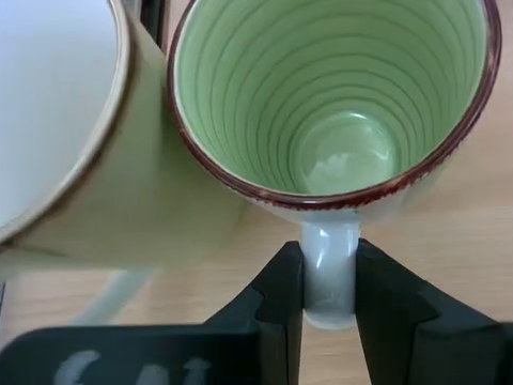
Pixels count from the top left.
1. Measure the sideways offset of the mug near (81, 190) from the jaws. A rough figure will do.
6 cm left to line up with the mug near (81, 190).
